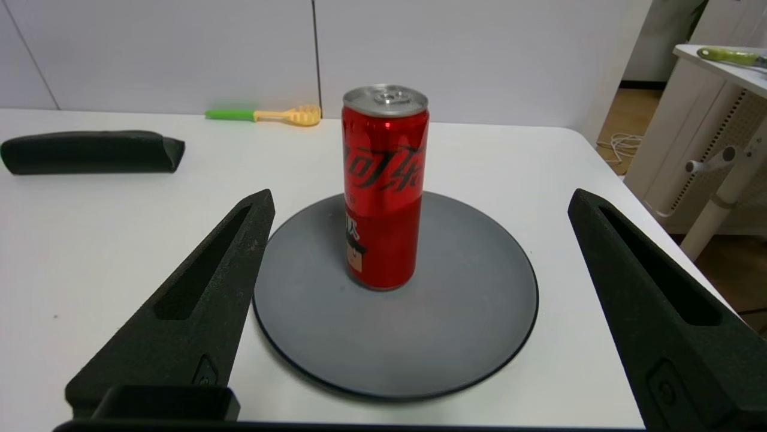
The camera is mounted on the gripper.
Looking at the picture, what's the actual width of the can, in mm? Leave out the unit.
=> 52
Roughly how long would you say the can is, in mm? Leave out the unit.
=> 152
